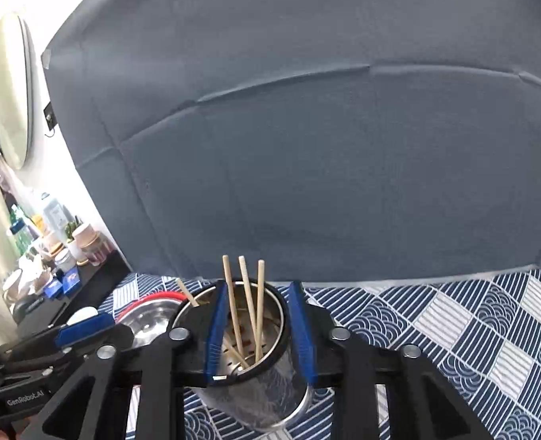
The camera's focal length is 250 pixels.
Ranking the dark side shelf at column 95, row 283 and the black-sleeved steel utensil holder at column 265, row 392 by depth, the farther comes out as the dark side shelf.
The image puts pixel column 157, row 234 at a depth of 44.3 cm.
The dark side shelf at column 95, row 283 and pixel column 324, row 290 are 51.7 cm apart.
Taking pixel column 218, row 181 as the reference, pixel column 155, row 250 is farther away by 13.9 cm.
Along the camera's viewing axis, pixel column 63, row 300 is 39.7 cm out.
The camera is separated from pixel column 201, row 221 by 38.8 cm.
